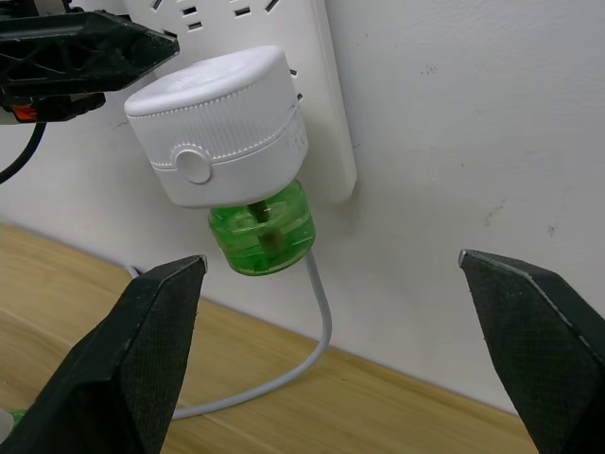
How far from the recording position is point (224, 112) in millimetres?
119

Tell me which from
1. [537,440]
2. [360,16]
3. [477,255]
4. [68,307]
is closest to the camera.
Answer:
[537,440]

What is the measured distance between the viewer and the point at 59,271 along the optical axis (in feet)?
1.639

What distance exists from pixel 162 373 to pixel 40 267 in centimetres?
55.5

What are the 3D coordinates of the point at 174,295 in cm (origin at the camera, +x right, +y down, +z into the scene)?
(-2.8, 1.6, 8.0)

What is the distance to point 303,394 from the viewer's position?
12.90 inches

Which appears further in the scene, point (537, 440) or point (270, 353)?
point (270, 353)

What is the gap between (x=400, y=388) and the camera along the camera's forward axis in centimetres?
32.5

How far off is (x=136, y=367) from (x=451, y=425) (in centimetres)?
31.1

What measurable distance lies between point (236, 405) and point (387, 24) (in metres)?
0.315

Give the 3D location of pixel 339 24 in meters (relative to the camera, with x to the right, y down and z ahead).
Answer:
(0.020, -0.107, 0.197)

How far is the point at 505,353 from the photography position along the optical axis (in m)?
0.082

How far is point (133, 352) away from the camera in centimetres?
6.2

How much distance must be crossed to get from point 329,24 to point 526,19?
3.71 inches

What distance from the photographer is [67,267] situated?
0.505 m

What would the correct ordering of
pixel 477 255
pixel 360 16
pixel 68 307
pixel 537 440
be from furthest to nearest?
1. pixel 68 307
2. pixel 360 16
3. pixel 477 255
4. pixel 537 440

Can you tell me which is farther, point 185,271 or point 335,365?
point 335,365

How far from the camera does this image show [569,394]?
6.3cm

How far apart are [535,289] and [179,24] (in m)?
0.200

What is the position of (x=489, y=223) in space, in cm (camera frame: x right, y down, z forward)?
(11.6, 0.0, 22.8)

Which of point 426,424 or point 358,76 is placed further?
point 426,424

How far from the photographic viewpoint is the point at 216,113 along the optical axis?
0.389 ft

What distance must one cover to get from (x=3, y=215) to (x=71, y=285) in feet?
0.889
